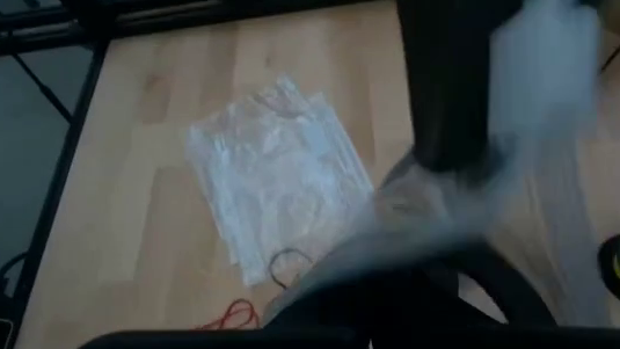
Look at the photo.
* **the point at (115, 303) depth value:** 0.380 m
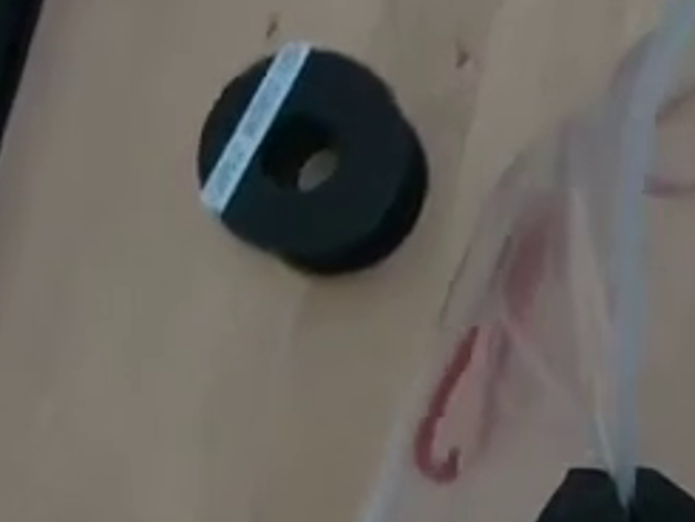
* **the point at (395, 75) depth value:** 0.334 m
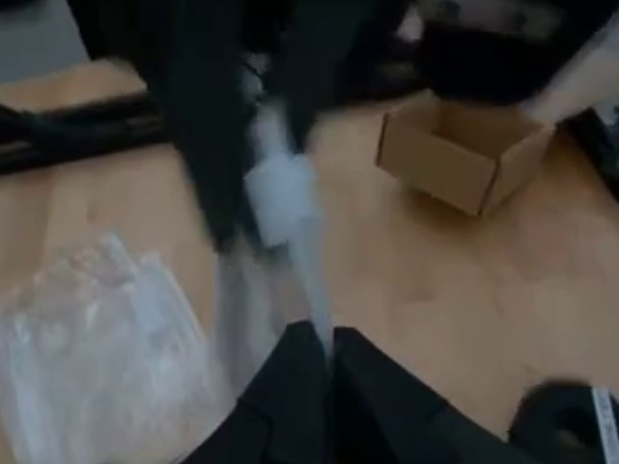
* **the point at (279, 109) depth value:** 0.118 m
